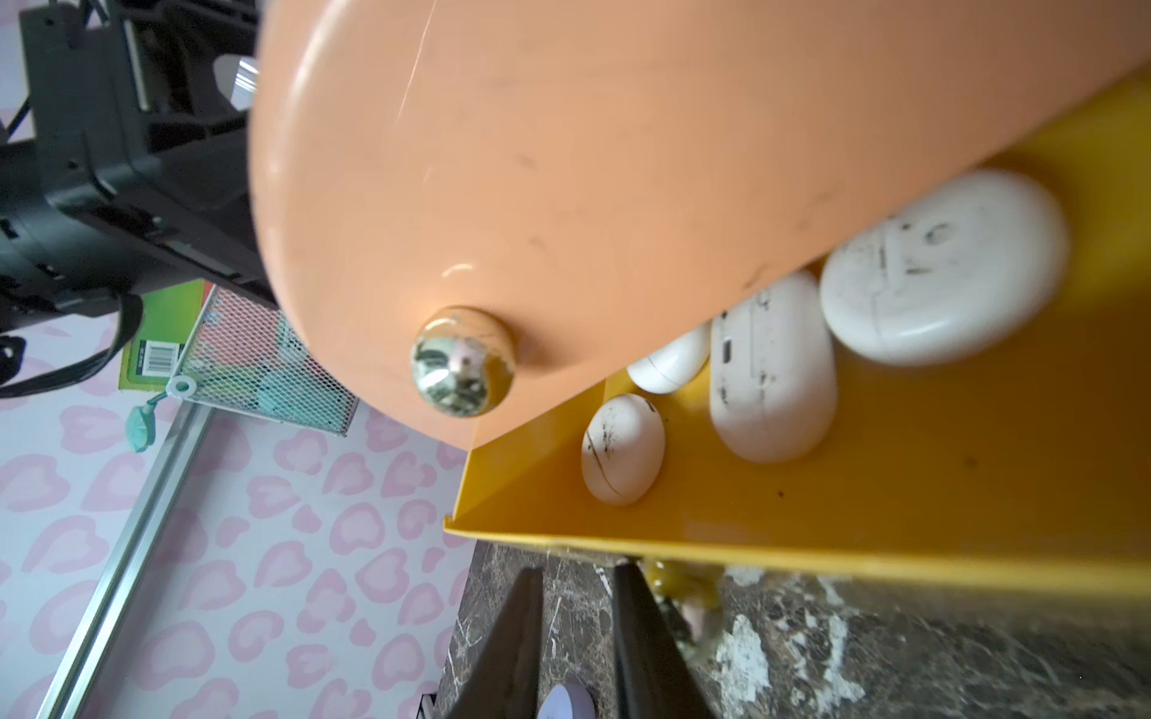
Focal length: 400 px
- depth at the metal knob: 7.4 centimeters
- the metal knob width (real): 1.9 centimeters
